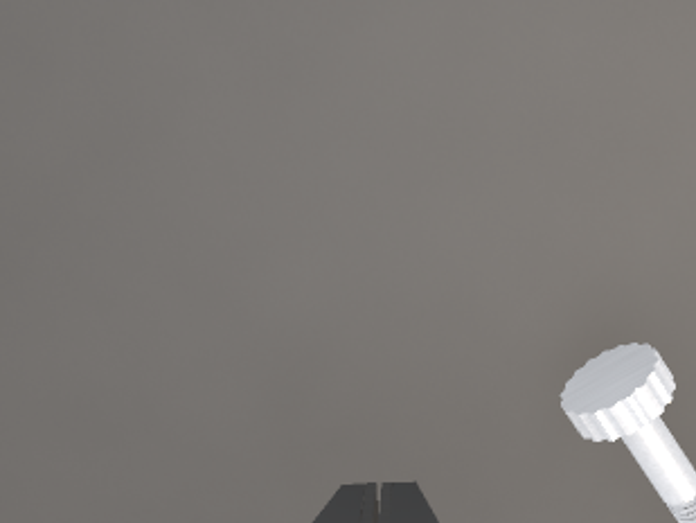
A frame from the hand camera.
From the camera's point of view, which is nearer: the bolt at (627, 404) or the spot at (140, 458)?
=> Between the bolt at (627, 404) and the spot at (140, 458), the lens is nearest to the bolt at (627, 404).
The spot at (381, 240) or the spot at (100, 485), which one's closer?
=> Weighing the spot at (100, 485) against the spot at (381, 240) for camera distance, the nearer is the spot at (381, 240).
What's the depth of the spot at (420, 357) in this frame? Roughly is fine.
=> The spot at (420, 357) is at a depth of 5 inches.
Let me know the depth of the spot at (643, 501). Roughly is fine.
=> Looking through the camera, the spot at (643, 501) is about 5 inches away.
how far away is the spot at (311, 12) from the camera in this shot
Roughly is fine.
=> The spot at (311, 12) has a depth from the camera of 5 inches.
